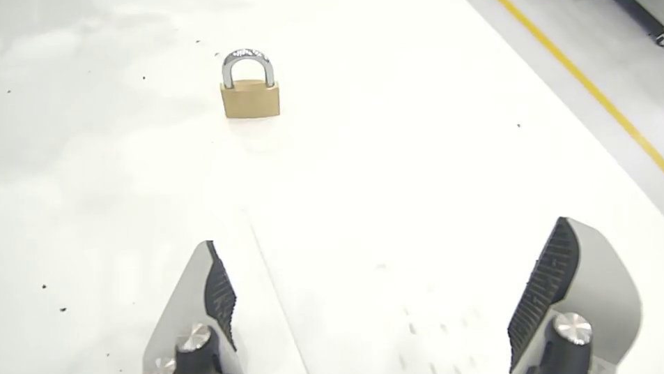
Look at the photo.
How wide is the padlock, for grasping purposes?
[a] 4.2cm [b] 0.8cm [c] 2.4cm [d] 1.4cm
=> [a] 4.2cm
